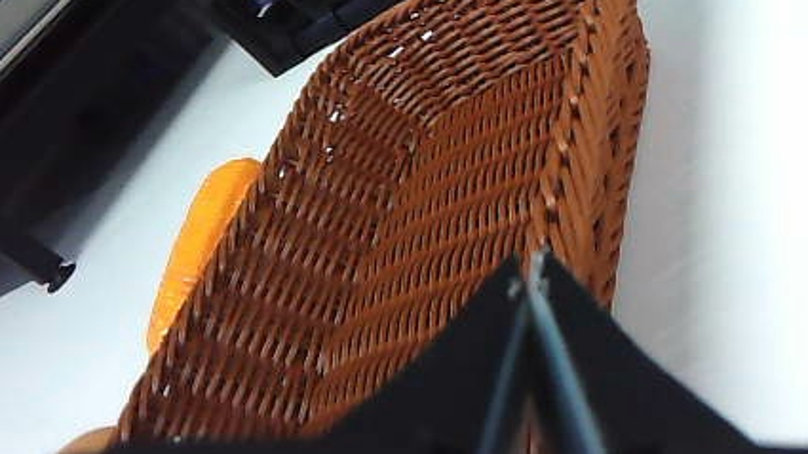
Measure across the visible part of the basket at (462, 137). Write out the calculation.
True span ≈ 22.8 cm
Edges: (143, 376), (646, 65)
Apparent span = √((646 − 143)² + (376 − 65)²) = 591 px
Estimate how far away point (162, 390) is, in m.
0.314
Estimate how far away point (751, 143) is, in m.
0.305
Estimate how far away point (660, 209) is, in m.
0.310
